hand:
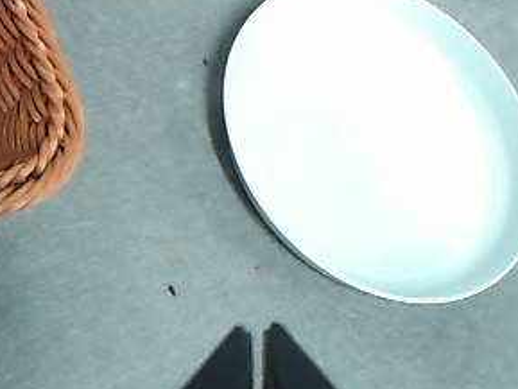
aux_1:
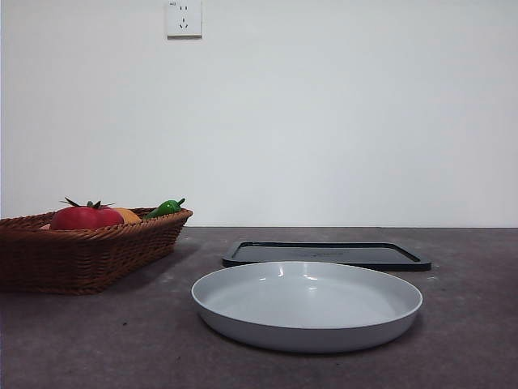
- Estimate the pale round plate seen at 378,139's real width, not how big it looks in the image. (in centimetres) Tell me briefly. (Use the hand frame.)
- Best guess: 18.9 centimetres.
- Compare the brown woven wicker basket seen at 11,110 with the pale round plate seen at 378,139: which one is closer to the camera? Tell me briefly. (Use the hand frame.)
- That's the brown woven wicker basket.
